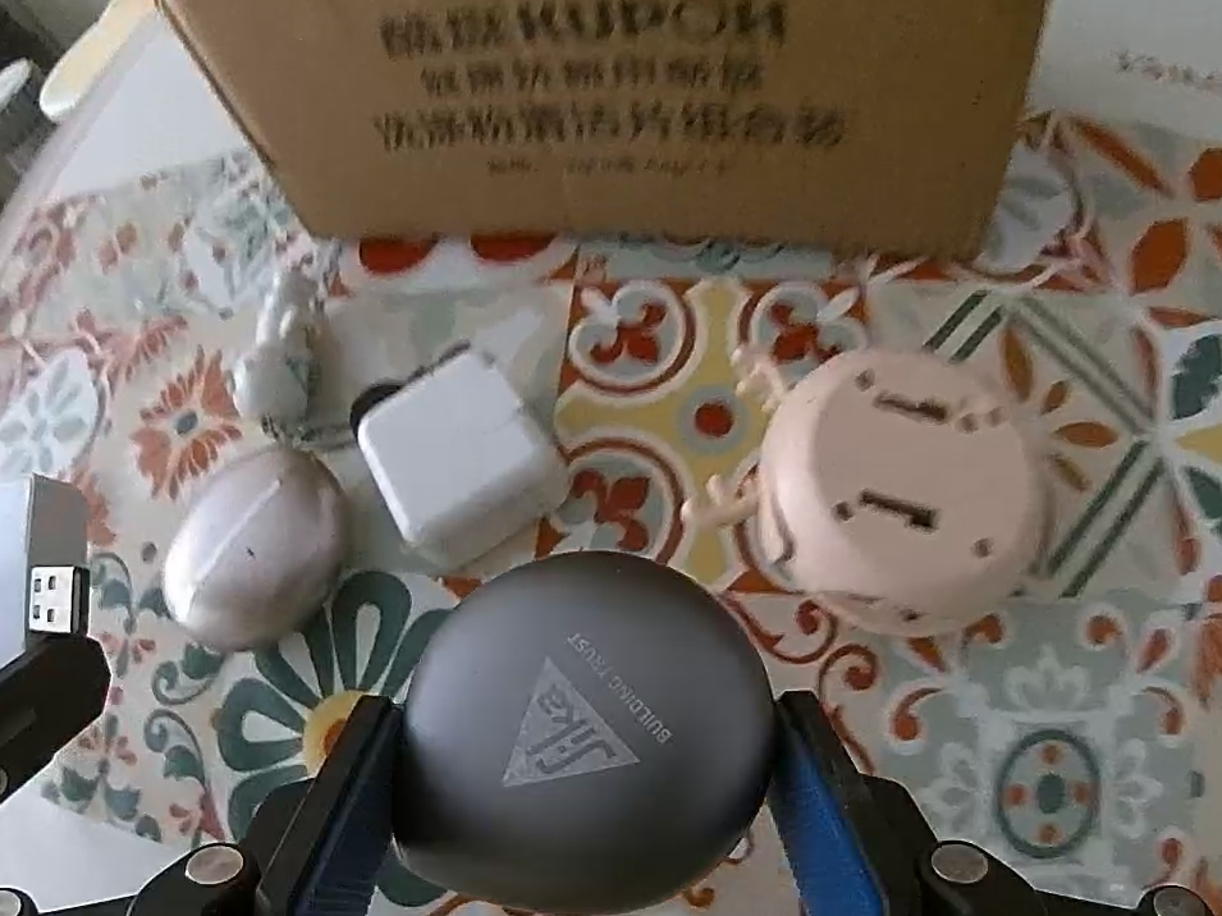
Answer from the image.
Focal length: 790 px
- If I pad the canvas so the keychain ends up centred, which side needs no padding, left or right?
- right
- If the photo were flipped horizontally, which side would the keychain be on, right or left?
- right
